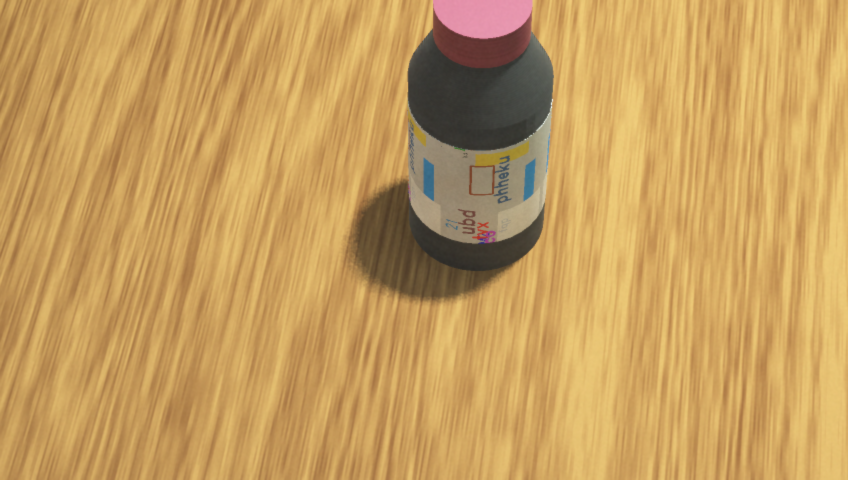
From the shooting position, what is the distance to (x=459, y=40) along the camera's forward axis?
0.639 metres

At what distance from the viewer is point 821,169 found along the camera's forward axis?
0.739 metres

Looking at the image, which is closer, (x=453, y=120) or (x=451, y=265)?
(x=453, y=120)

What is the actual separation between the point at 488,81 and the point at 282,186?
114 millimetres

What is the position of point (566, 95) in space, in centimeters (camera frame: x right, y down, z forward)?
(5.1, -5.1, 76.0)

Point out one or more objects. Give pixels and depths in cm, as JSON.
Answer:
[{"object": "bottle", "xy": [479, 134], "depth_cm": 65.7}]

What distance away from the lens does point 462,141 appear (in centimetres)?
66.1

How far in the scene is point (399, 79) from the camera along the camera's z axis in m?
0.765

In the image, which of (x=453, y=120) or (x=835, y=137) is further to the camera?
(x=835, y=137)

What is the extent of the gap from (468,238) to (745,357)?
3.83 inches

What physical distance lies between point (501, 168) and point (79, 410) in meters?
0.154

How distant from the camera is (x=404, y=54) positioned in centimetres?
77.3

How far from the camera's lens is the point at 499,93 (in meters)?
0.651

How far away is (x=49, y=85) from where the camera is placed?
2.504ft

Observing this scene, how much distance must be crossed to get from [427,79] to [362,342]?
0.093 metres

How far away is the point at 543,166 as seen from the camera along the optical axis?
2.263ft

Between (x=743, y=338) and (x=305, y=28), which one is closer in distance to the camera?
(x=743, y=338)

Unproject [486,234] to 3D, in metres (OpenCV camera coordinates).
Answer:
(0.020, -0.002, 0.697)
